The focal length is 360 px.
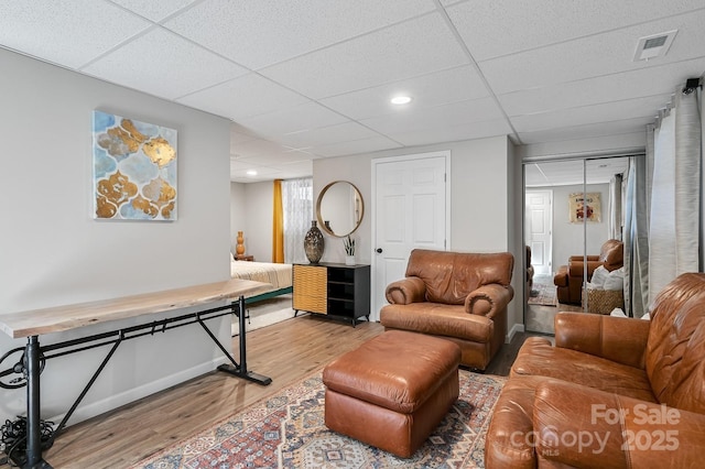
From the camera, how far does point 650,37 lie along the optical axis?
73.7 inches

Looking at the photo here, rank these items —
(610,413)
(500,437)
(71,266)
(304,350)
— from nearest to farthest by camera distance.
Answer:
(610,413) → (500,437) → (71,266) → (304,350)

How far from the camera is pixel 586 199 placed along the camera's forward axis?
4039 mm

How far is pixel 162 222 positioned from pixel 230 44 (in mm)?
1505

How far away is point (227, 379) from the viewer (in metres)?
2.99

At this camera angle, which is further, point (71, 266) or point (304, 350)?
point (304, 350)

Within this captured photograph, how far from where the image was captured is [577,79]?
2.42 meters

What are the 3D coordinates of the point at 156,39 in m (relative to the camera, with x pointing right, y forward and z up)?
(-1.03, 1.91, 1.03)

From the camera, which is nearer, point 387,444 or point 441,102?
point 387,444

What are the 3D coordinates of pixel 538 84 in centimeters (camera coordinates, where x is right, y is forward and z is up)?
(129, 250, 104)

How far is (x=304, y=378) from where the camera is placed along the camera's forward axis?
3.00 m

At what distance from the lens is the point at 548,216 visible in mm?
4234

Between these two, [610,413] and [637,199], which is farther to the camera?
[637,199]

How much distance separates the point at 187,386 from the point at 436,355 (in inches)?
77.6

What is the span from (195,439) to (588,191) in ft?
14.4

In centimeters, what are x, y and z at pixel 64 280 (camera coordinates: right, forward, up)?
(-182, 227, -29)

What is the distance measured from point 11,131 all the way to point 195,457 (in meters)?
2.11

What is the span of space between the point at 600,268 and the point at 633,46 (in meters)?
2.75

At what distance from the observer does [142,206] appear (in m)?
2.65

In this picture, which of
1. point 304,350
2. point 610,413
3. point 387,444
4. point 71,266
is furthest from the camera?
point 304,350

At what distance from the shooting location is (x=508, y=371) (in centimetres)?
314

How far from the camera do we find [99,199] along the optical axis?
242 cm

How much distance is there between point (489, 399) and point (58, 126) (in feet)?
11.2
